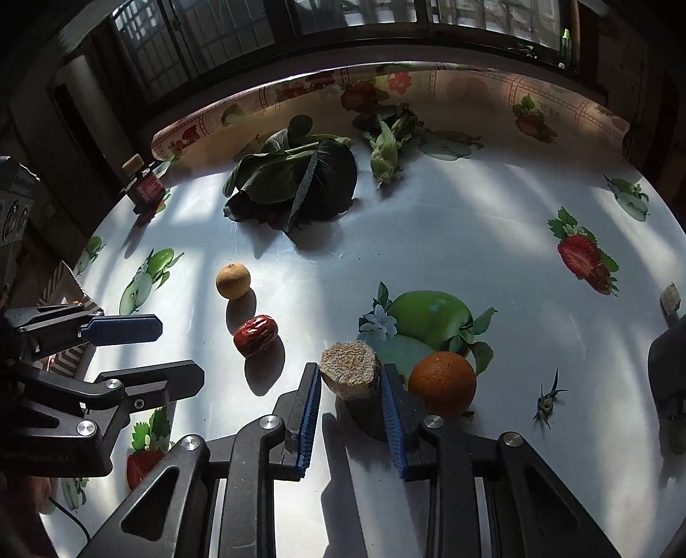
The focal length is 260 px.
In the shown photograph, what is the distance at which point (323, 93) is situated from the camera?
311 mm

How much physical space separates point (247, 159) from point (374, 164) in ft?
0.372

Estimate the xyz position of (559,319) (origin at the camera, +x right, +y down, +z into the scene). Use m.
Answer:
(0.136, 0.009, 0.128)

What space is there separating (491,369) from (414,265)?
0.082 metres

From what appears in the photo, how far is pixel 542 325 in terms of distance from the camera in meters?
0.129

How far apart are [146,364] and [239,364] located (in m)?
0.095

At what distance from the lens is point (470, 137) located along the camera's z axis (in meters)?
0.252

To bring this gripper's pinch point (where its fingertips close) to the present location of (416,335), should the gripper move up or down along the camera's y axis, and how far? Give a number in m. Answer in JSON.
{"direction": "up", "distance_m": 0.020}

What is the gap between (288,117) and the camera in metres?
0.340

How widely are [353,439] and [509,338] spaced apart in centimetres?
10.3

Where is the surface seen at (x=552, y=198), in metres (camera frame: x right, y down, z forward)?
(0.200, -0.104, 0.182)

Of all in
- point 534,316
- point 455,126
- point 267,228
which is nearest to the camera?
point 534,316

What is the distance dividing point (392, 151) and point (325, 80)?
17.4 centimetres

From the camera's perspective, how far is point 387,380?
106 mm

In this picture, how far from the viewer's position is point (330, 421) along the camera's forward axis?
12.7 cm

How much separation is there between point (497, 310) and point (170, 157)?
22.57 inches

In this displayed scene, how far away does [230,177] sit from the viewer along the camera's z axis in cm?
23.0

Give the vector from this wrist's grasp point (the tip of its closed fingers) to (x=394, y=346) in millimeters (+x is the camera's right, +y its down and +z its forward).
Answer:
(26, -14, 13)

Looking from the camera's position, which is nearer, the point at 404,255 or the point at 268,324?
the point at 268,324

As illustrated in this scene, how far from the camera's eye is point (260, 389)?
141mm

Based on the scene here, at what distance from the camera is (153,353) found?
168mm

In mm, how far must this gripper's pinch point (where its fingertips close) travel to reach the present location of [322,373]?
19

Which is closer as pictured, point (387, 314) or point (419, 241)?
point (387, 314)

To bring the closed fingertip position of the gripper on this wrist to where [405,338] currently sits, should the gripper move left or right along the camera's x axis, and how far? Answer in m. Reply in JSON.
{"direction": "right", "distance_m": 0.032}

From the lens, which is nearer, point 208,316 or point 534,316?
point 534,316

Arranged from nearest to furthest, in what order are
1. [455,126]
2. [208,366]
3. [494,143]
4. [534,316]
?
[534,316], [208,366], [494,143], [455,126]

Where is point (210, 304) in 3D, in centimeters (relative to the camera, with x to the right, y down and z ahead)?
(-10.1, 0.0, 18.1)
